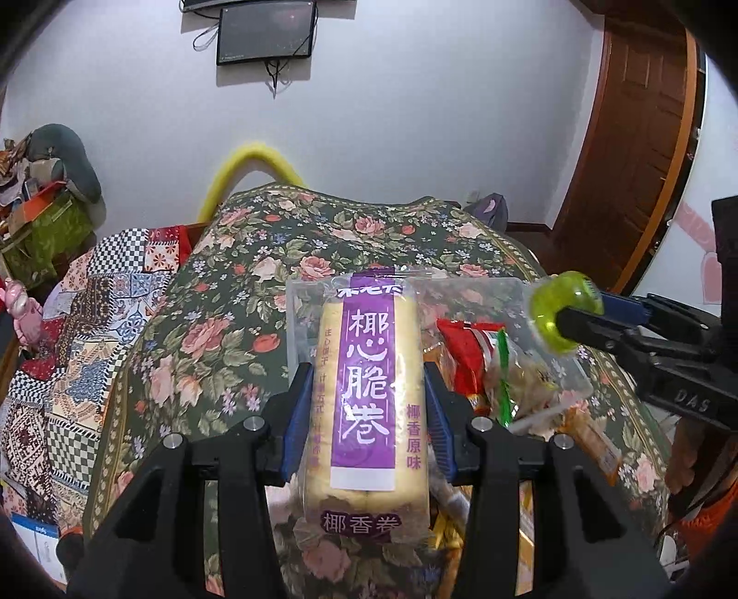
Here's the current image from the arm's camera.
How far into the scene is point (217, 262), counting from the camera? 38.7 cm
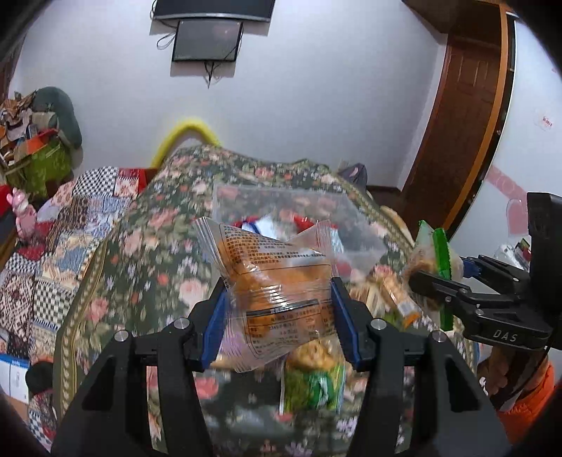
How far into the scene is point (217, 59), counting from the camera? 94.3 cm
